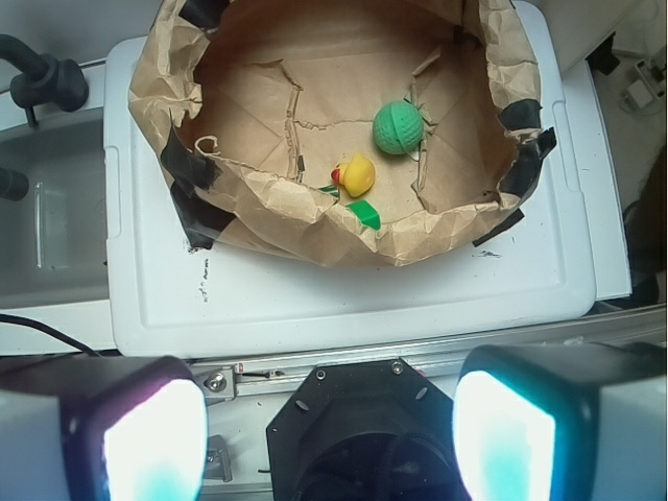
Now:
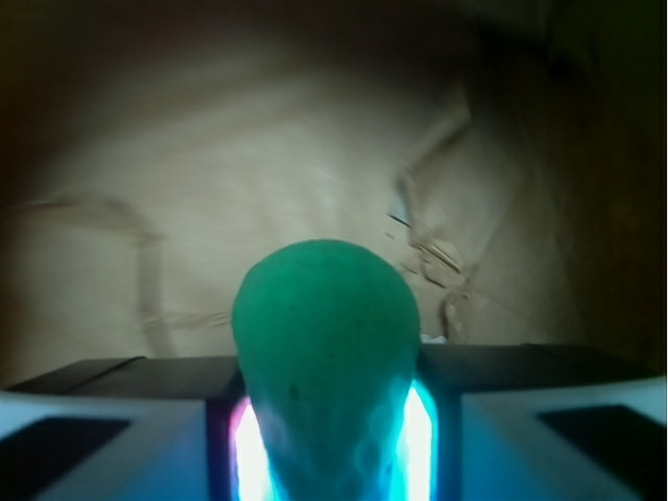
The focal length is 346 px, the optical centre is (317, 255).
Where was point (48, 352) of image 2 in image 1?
[240, 128]
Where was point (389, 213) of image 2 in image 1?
[403, 96]
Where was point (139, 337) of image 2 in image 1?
[285, 128]
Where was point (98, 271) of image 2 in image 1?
[272, 98]
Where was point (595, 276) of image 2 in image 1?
[490, 138]
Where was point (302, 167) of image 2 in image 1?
[369, 71]
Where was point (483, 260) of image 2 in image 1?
[440, 123]
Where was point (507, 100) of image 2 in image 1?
[462, 58]
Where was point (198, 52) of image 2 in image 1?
[337, 16]
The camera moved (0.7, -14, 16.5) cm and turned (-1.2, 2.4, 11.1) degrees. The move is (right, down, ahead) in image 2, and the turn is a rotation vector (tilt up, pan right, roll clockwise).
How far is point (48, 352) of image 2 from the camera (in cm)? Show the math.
In image 1: (240, 128)
Lens distortion: too large to triangulate
Depth by eye ≈ 12.9 cm
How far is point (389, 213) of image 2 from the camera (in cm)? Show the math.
In image 1: (403, 96)
Lens distortion: small
With the camera's turn undone = (403, 96) rotated by (1.2, -2.4, -11.1) degrees = (356, 76)
Disparity in y = 76 − 213 = -137 px
Pixels from centre = 76 − 255 = -179 px
Depth = (focal length × move down − pixels from centre × move ahead) / disparity = (346 × (-14) − (-179) × 16.5) / (-137) = (-4844 − (-2953.5)) / (-137) = -1890.5 / (-137) = 13.8 cm
